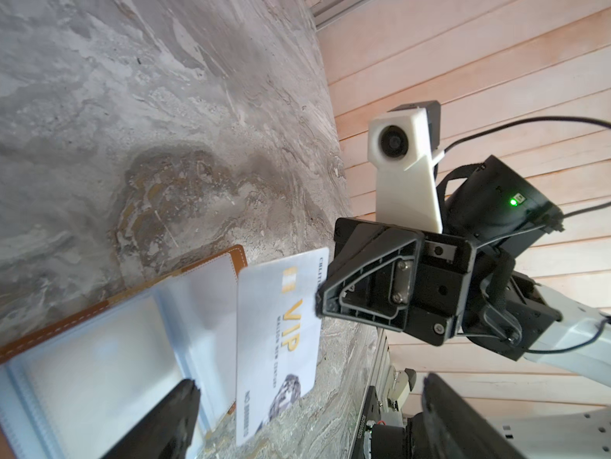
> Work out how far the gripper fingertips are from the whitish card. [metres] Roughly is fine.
Around 0.03 m.
